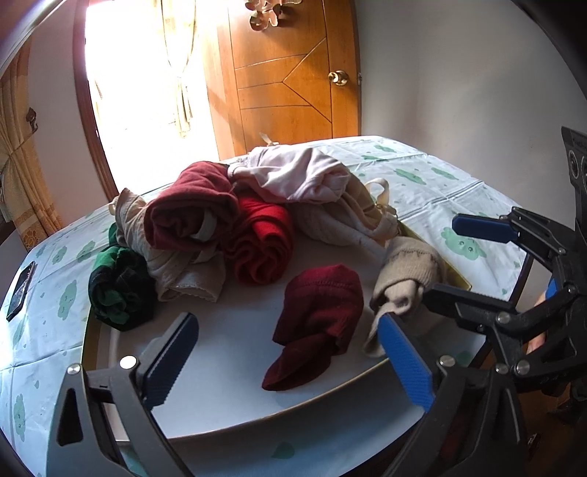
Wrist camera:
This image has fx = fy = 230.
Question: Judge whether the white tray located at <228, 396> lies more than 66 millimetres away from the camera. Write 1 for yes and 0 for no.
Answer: 1

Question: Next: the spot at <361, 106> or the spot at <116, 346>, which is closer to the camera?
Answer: The spot at <116, 346>.

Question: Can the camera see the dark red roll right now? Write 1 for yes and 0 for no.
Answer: 1

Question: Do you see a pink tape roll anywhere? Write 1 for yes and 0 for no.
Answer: 0

